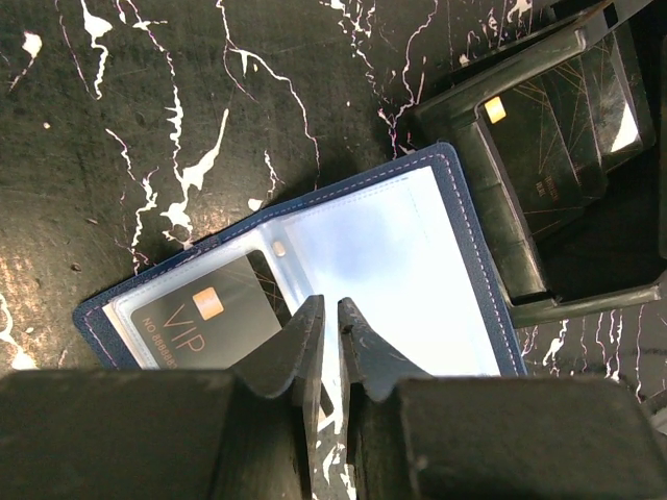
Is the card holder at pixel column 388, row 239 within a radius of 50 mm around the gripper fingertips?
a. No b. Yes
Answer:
b
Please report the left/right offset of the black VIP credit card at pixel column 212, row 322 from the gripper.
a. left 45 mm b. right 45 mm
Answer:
a
